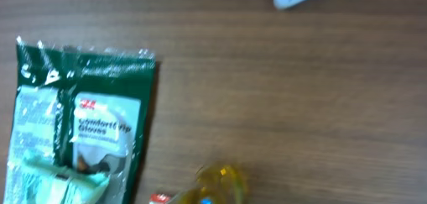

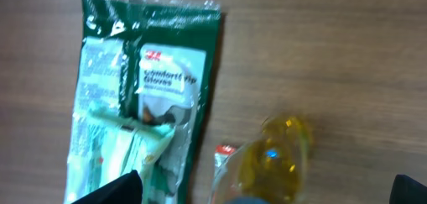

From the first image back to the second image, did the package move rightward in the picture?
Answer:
yes
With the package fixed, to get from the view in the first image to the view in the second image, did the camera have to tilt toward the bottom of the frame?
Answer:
yes
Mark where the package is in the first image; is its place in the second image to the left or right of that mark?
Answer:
right
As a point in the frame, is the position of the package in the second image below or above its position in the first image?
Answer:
above
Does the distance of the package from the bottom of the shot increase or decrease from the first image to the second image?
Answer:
increase
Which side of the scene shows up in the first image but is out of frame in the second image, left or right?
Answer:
right
